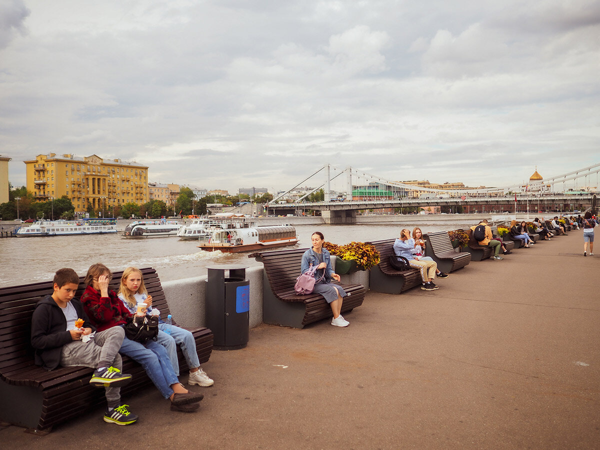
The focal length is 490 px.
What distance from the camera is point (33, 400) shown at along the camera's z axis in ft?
9.50

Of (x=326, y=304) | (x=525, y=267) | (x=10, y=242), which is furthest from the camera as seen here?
(x=10, y=242)

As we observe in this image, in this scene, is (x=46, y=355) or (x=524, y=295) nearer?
(x=46, y=355)

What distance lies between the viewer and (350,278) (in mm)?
7434

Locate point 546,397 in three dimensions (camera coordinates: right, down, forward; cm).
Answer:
(172, 121, 344)

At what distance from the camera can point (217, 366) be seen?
4098 mm

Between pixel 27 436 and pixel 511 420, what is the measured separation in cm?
292

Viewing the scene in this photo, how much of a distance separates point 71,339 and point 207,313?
169 cm

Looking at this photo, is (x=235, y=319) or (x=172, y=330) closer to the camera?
(x=172, y=330)

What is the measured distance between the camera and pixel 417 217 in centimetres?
7919

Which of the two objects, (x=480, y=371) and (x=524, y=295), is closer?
(x=480, y=371)

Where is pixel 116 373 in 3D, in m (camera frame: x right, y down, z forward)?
(-1.14, 0.92, 3.05)

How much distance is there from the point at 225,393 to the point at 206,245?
40.2 meters

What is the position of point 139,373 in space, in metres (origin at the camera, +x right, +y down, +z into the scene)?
(-1.10, 1.01, 3.35)

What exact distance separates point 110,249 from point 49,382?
143 feet

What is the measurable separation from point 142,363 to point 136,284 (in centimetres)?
68

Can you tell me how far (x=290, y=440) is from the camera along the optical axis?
282 cm

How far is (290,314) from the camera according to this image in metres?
5.39

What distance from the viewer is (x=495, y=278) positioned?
9328mm

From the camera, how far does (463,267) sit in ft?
35.3

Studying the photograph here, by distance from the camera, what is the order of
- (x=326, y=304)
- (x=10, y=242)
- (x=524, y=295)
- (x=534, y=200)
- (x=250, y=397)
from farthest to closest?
(x=534, y=200)
(x=10, y=242)
(x=524, y=295)
(x=326, y=304)
(x=250, y=397)

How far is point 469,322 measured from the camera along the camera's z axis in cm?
570

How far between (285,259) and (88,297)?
2.80m
